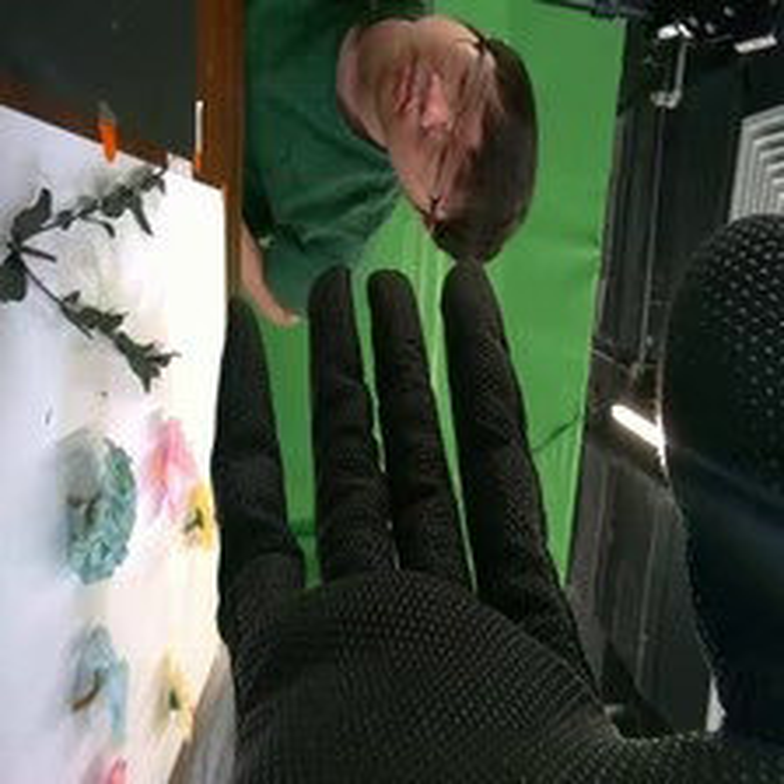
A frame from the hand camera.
Question: Assuming the ruffled teal flower at 103,484 and the yellow flower at 201,523 were identical in real size, which would cover fewer pixels, the yellow flower at 201,523 or the ruffled teal flower at 103,484?
Answer: the yellow flower

Question: If the rule is 'grab the ruffled teal flower at 103,484 unless it is farther from the camera than the yellow flower at 201,523', should the ruffled teal flower at 103,484 be grabbed?
Answer: yes

